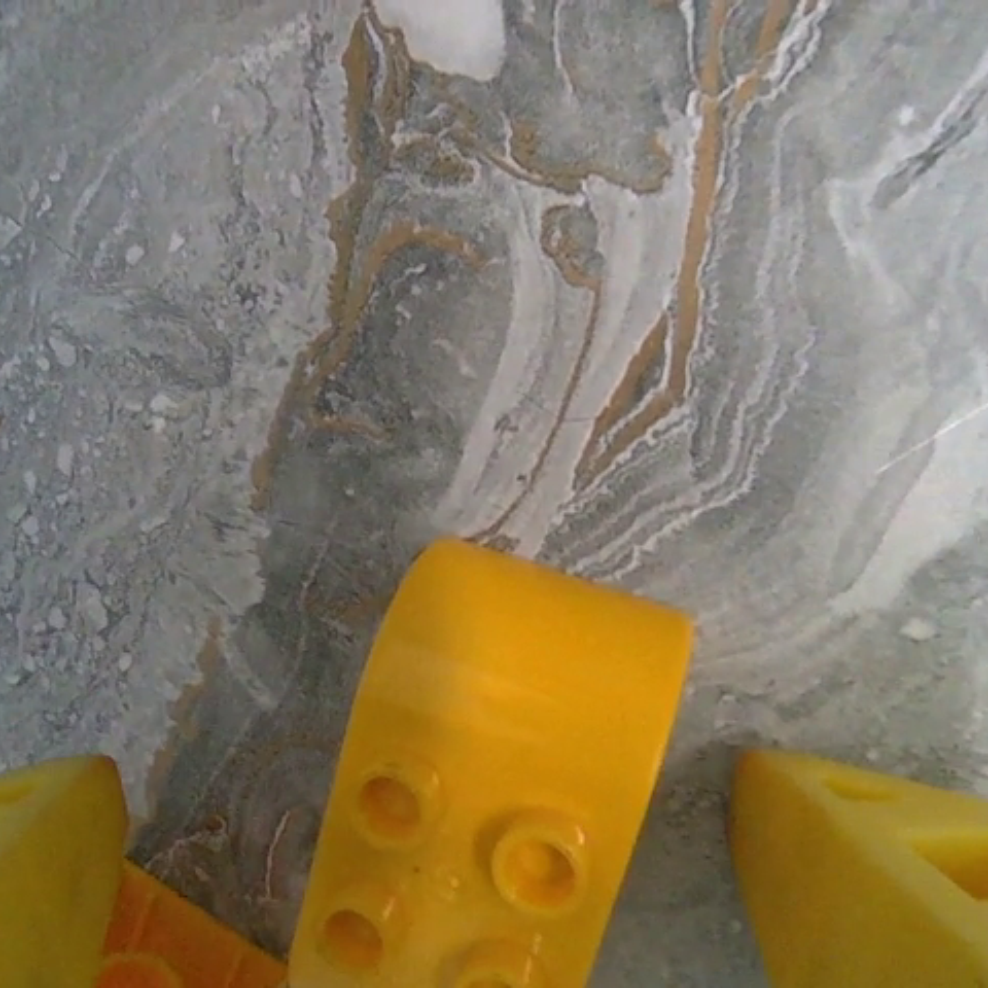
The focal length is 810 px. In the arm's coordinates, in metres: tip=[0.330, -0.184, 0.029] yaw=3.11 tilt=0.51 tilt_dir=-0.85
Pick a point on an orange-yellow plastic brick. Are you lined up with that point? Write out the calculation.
Orange-yellow plastic brick: pixel (517, 694)
Where the gripper would land: (422, 799)
Error right in the image ≈ 0.012 m
Error up in the image ≈ 0.016 m
Image right, in the arm's axes = (cos(yaw), sin(yaw)) = (cos(3.11), sin(3.11)) = (-1.000, 0.032)
Image up, in the arm's axes = (-sin(yaw), cos(yaw)) = (-0.032, -1.000)
Move = error right × image right + error up × image up = 0.012 × (-1.000, 0.032) + 0.016 × (-0.032, -1.000) = (-0.013, -0.016) m
Goal = tip + move = (0.330, -0.184) + (-0.013, -0.016) = (0.317, -0.200) m
Length of the move = √((-0.013)² + (-0.016)²) = 0.021 m
Lined up (within 0.02 m)? 0.021 ≥ 0.02, so no
